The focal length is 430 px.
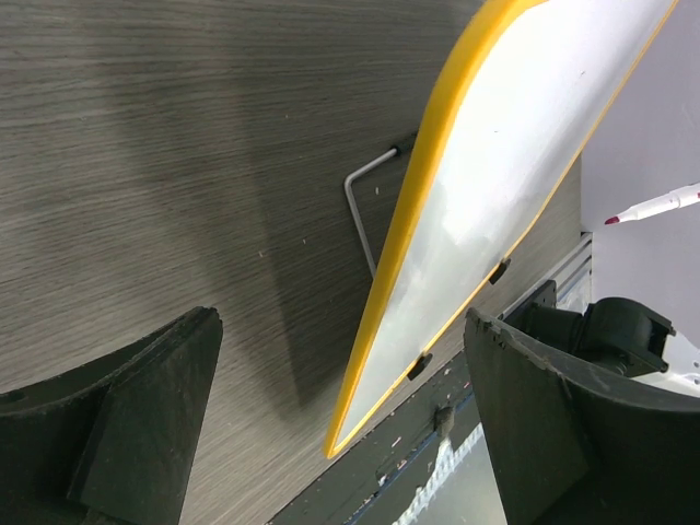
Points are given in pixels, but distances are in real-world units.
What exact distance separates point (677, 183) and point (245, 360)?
0.712 meters

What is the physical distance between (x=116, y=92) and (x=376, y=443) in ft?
1.027

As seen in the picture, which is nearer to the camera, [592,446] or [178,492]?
[592,446]

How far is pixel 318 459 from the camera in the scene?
313 millimetres

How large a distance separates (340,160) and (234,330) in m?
0.135

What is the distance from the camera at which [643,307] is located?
1.557ft

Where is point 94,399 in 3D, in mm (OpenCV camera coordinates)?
(-46, 24, 77)

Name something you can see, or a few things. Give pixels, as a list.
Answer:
- wire stand [356,210]

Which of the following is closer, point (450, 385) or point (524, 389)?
point (524, 389)

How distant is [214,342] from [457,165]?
97mm

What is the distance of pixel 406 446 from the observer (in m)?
0.396

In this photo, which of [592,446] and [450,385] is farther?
[450,385]

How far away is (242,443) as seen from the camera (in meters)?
0.261

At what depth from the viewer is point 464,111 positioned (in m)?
0.098

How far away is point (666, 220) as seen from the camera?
0.681 meters

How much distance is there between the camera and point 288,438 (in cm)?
28.9

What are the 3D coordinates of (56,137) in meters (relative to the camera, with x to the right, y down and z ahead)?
(-0.123, -0.053, 0.177)

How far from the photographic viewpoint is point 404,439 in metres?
0.392
